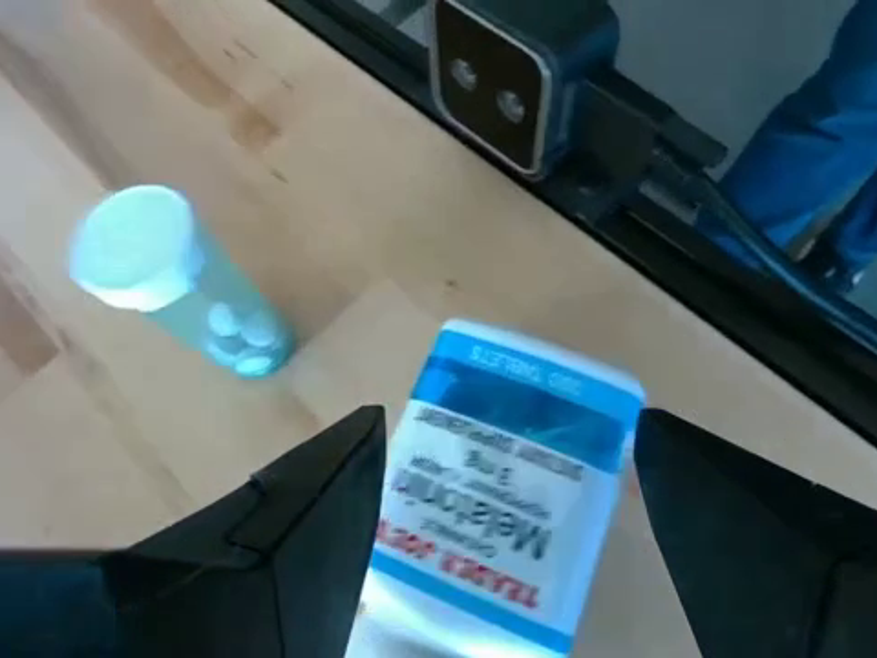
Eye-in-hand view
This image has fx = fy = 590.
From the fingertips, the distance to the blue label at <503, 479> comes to 13 mm.
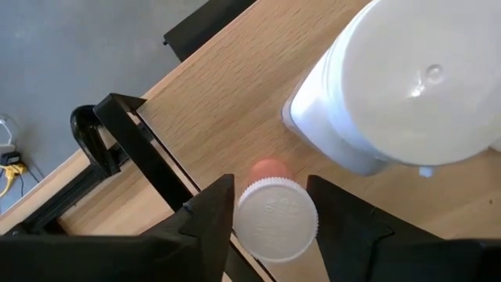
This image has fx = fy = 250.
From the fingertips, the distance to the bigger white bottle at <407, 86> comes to 69 mm.
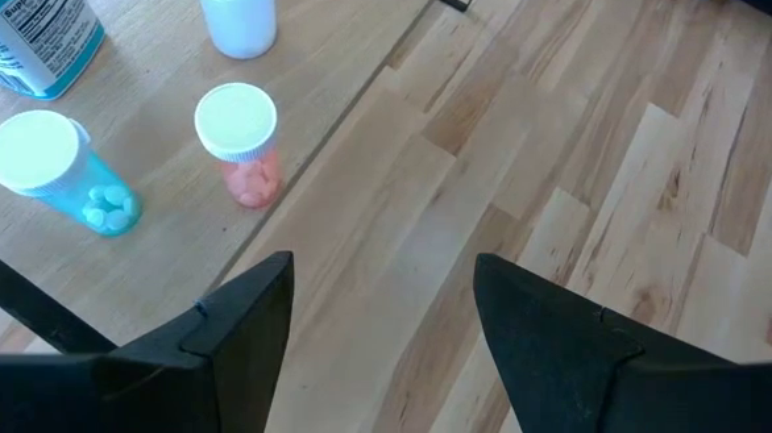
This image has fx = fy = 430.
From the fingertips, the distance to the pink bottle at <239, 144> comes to 65 mm.
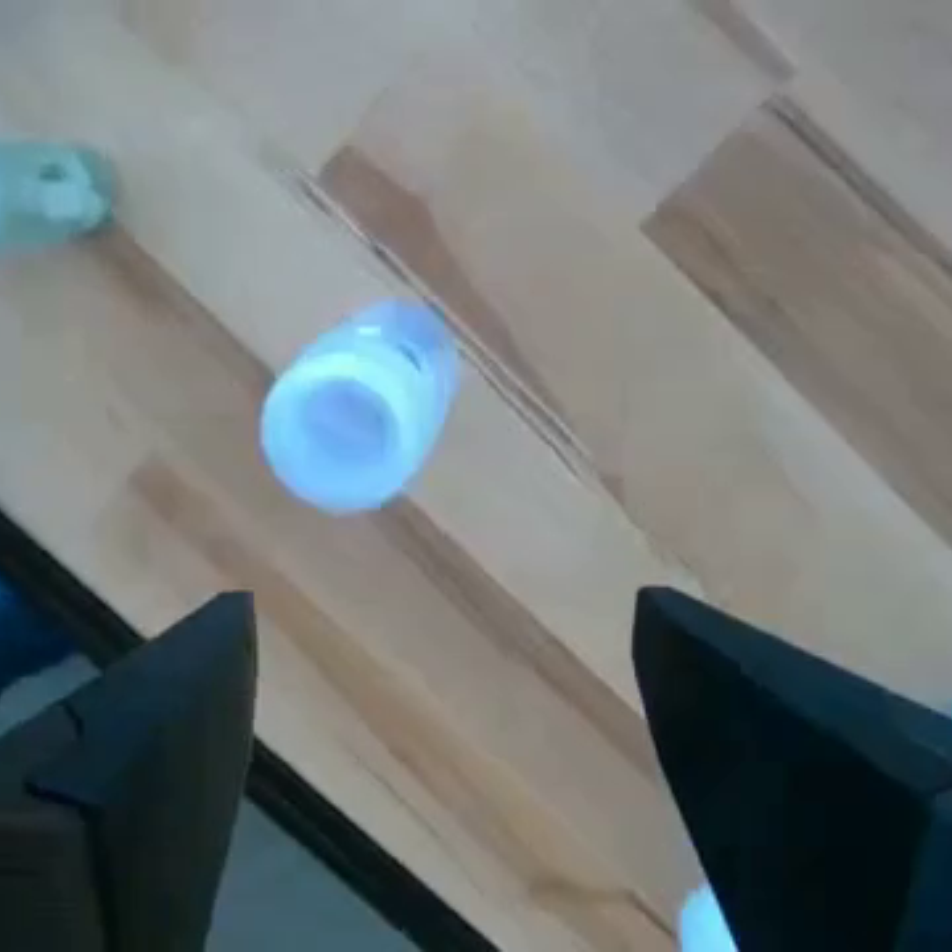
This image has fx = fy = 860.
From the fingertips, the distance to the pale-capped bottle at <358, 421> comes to 58 mm.
